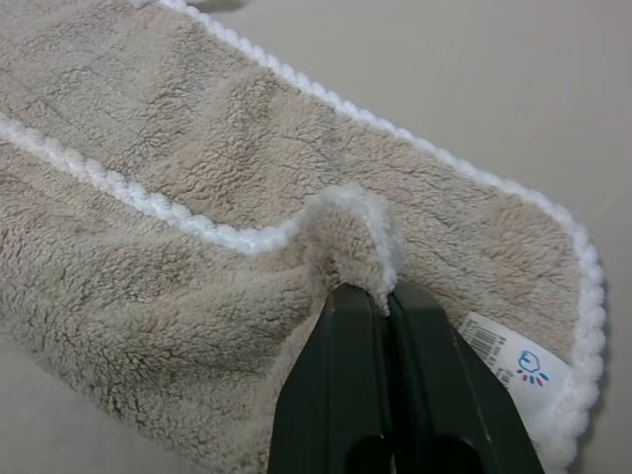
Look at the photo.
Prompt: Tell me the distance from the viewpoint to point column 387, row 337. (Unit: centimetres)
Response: 7.6 cm

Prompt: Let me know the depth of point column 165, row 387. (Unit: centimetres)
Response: 9.6 cm

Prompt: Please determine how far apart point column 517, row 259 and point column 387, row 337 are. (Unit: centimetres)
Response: 5.9 cm

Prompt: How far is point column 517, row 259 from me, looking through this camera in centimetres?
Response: 11.8 cm

